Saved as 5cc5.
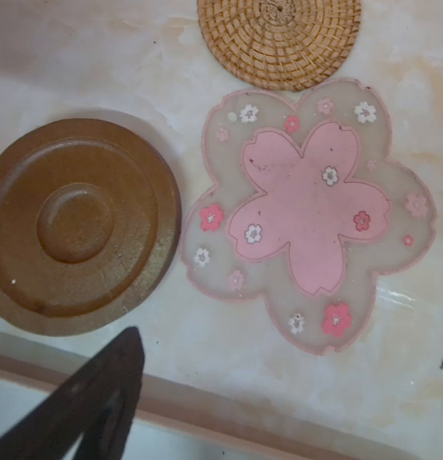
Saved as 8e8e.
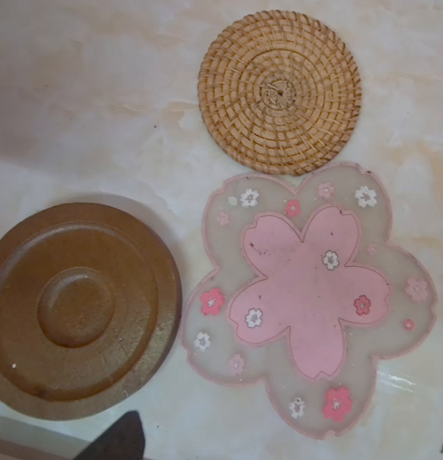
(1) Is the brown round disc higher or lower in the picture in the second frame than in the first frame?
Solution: Lower.
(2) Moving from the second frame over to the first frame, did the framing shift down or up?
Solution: Down.
